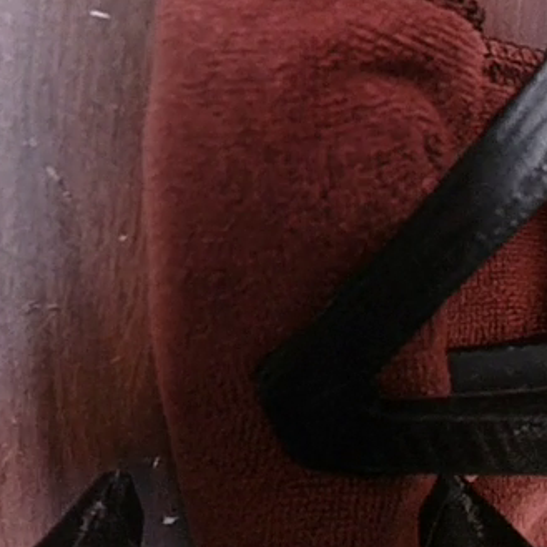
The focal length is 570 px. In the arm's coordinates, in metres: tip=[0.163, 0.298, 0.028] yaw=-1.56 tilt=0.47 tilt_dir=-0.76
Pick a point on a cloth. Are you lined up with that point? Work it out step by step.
Cloth: pixel (325, 78)
Going straight down, the gripper lands at: (278, 501)
Error right in the image ≈ 0.002 m
Error up in the image ≈ 0.071 m
Image right, in the arm's axes = (cos(yaw), sin(yaw)) = (cos(-1.56), sin(-1.56)) = (0.011, -1.000)
Image up, in the arm's axes = (-sin(yaw), cos(yaw)) = (1.000, 0.011)
Move = error right × image right + error up × image up = 0.002 × (0.011, -1.000) + 0.071 × (1.000, 0.011) = (0.071, -0.001) m
New position = tip + move = (0.163, 0.298) + (0.071, -0.001) = (0.234, 0.297) m
Distance to move = √(0.071² + (-0.001)²) = 0.071 m
Lined up (within 0.02 m)? 0.071 ≥ 0.02, so no
